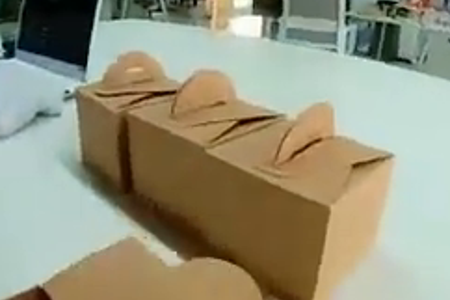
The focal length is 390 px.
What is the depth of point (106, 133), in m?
0.328
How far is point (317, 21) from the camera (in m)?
2.692
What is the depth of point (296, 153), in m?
0.252
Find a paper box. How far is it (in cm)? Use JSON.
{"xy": [173, 131], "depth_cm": 27.6}
